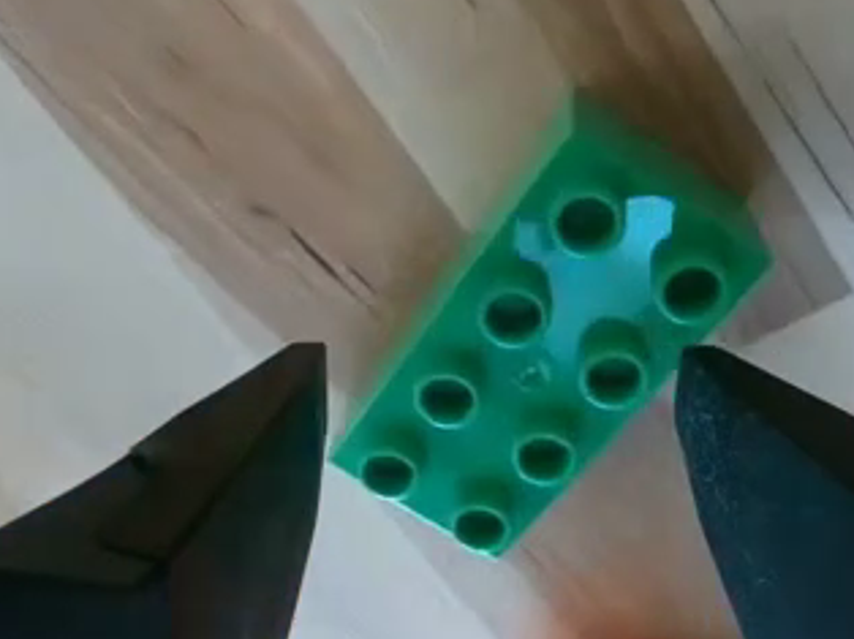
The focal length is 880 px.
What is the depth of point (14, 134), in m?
0.141
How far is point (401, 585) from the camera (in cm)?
17.0
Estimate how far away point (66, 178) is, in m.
0.143
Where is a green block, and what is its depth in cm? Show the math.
Location: (556, 363)
Opposite edges: (455, 274), (642, 404)
Span in the image = sqrt((642 - 455)^2 + (404 - 274)^2) = 228 px
True span ≈ 3.0 cm
Depth = focal length * true span / span in the image = 880 * 3.0 / 228 = 11.6 cm
